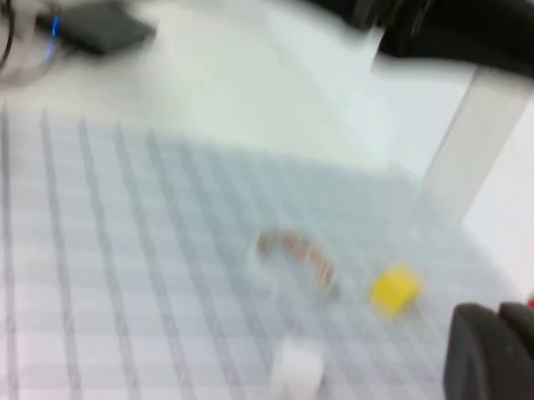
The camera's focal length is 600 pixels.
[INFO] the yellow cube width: 3.8 cm
